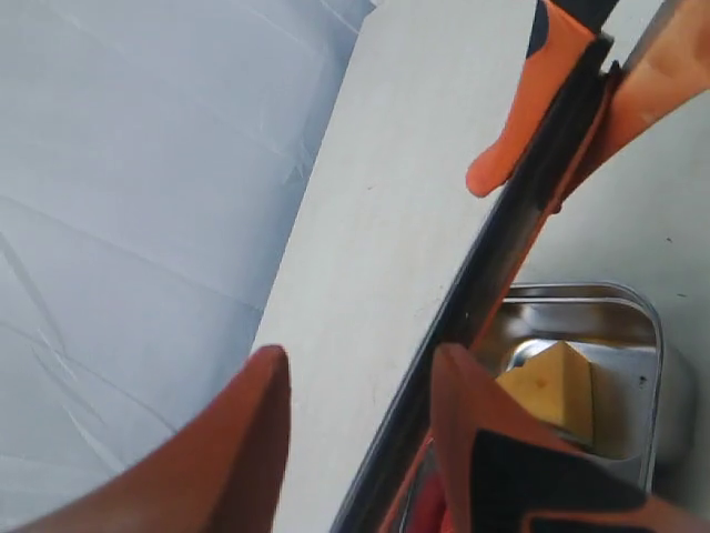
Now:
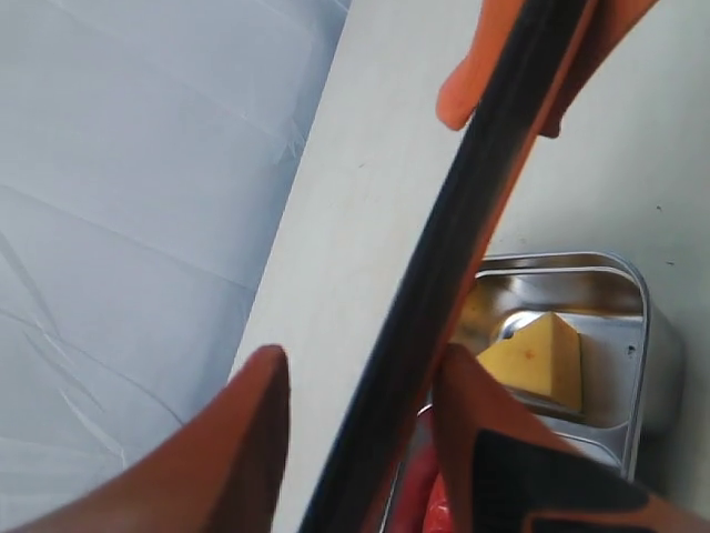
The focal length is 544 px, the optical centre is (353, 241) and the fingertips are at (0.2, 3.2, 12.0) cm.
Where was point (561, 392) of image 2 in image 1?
[573, 422]
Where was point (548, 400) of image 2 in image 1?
[560, 429]
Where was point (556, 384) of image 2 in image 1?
[568, 414]
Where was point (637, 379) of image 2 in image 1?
[651, 411]
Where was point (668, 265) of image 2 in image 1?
[680, 297]
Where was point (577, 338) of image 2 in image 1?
[588, 367]
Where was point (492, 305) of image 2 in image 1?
[502, 333]
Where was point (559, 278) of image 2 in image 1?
[570, 307]
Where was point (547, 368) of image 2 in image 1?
[559, 397]
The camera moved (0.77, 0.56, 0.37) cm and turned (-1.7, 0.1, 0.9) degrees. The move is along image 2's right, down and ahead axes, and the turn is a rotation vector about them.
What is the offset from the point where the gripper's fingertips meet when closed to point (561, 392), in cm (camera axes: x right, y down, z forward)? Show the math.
Same point in image 1: (573, 422)
Lens distortion: small, but the shift is too small to rely on once the turn is undone
Estimated depth ~ 29.8 cm
Right of the camera = (x - centre x) * depth / focal length = (561 - 353) * 29.8 / 544 = 11.4 cm
Down from the camera = (y - centre y) * depth / focal length = (392 - 241) * 29.8 / 544 = 8.3 cm
Offset = (right, down, depth) - fingertips = (11.4, 8.3, 29.8) - (0.2, 3.2, 12.0) = (11.2, 5.1, 17.8) cm
Between the fingers? no
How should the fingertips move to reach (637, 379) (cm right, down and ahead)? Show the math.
Same point in image 1: (651, 411)
Lens distortion: small
Corrected for the turn = (651, 411) rotated by (1.7, -0.1, -0.9) degrees = (650, 389)
Disparity in x = 650 - 637 = 13 px
Pixels from centre = 650 - 353 = 297 px
Depth = (focal length * move right - pixels from centre * move ahead) / disparity = (544 * 0.77 - 297 * 0.37) / 13 = (418.88 - 109.89) / 13 = 308.99 / 13 = 23.8 cm
Right of the camera ~ 12.3 cm
Down from the camera ~ 5.9 cm
Offset = (right, down, depth) - fingertips = (12.3, 5.9, 23.8) - (0.2, 3.2, 12.0) = (12.1, 2.7, 11.8) cm
Between the fingers? no
